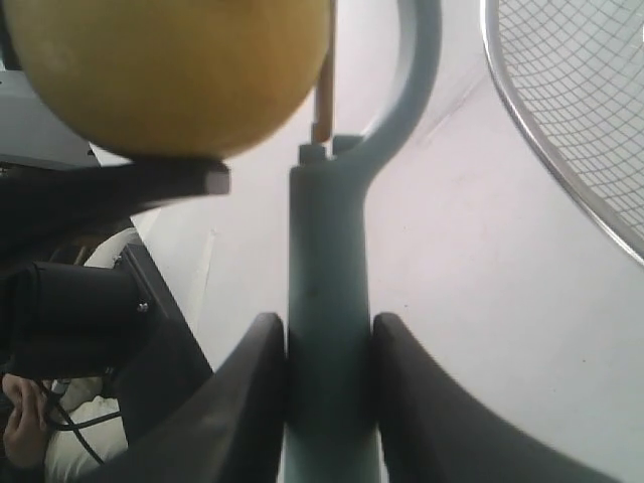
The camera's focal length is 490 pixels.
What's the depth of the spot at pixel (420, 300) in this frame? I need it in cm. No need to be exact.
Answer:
28 centimetres.
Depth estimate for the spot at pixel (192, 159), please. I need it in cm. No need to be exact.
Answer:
9 centimetres.
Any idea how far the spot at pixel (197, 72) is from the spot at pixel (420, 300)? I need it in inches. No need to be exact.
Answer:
9 inches.
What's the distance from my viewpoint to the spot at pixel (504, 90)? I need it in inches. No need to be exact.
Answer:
8 inches.
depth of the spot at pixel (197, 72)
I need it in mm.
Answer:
78 millimetres.
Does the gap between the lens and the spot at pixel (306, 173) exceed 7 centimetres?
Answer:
Yes.
